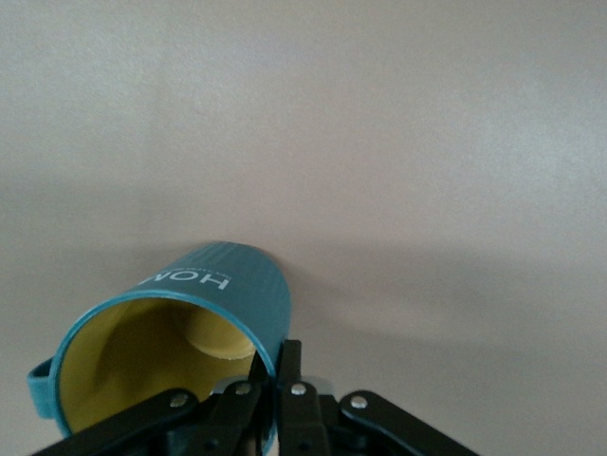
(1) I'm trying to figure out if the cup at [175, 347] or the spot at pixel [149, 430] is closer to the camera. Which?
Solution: spot at pixel [149, 430]
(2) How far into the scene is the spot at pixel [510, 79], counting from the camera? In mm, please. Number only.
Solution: 208
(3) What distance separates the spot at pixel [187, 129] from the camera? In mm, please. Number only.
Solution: 211
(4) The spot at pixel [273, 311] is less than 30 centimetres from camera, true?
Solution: yes
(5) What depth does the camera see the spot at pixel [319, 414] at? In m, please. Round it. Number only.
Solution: 0.11
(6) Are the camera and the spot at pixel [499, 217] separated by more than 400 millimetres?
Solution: no
